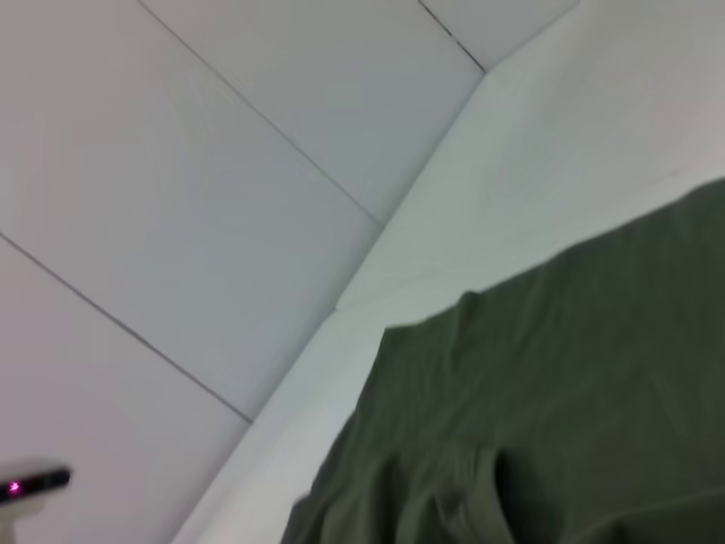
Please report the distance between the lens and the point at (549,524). Depth: 362mm.
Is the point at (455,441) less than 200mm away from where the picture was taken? No.
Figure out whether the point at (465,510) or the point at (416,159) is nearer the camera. The point at (465,510), I think.
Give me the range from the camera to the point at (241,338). The depth is 995mm.
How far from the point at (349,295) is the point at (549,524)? Estimated: 692mm.
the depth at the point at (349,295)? The depth is 1035mm.
